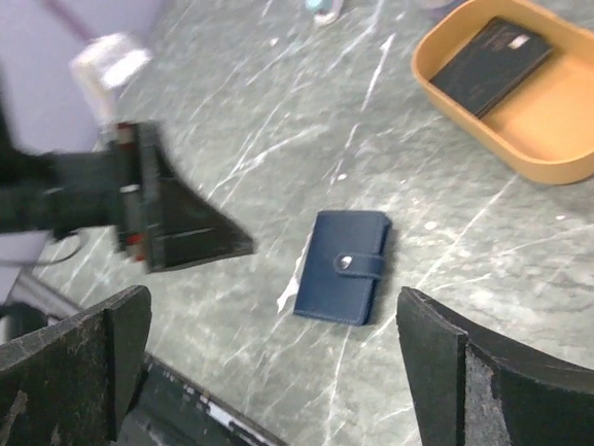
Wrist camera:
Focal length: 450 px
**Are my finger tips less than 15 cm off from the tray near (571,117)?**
No

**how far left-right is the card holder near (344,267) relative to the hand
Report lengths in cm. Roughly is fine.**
Right: 5 cm

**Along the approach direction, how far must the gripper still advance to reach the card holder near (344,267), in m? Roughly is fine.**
Around 0.16 m

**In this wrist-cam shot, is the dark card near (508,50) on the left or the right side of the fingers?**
Right

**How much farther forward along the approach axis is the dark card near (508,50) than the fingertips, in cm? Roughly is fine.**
Around 29 cm

